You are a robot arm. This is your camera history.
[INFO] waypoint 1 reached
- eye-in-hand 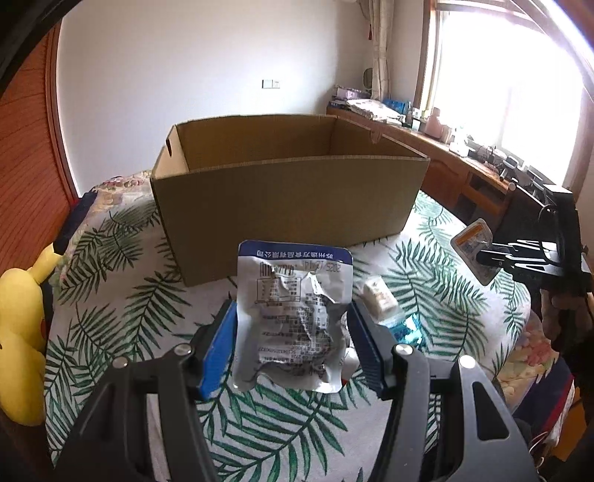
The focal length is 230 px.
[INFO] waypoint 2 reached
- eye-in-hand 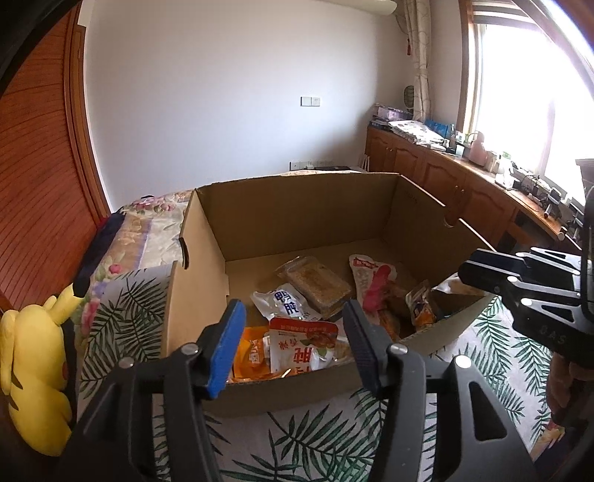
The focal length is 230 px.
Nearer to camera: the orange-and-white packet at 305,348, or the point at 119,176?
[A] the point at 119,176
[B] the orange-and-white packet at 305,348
B
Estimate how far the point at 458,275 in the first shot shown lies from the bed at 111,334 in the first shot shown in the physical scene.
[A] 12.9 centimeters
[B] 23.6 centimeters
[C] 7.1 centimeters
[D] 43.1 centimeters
D
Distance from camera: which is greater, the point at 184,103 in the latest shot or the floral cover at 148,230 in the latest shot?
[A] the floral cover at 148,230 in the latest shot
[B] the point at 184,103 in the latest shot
B
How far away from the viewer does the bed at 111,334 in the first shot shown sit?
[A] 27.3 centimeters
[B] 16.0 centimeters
B
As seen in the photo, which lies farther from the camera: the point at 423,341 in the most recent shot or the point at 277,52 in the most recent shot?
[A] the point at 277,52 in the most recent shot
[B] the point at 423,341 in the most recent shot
A
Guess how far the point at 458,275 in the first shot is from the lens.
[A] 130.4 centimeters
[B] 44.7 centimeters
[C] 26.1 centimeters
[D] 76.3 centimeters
C
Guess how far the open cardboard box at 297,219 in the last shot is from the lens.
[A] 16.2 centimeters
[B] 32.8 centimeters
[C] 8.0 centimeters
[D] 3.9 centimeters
B
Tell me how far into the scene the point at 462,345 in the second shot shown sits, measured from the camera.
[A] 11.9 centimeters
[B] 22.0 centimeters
B
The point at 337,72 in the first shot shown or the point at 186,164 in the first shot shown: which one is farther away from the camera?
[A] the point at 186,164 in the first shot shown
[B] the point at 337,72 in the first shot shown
B
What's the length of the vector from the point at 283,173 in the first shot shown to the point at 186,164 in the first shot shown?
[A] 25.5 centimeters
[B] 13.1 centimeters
A
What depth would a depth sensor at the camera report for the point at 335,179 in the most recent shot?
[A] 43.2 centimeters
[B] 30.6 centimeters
B
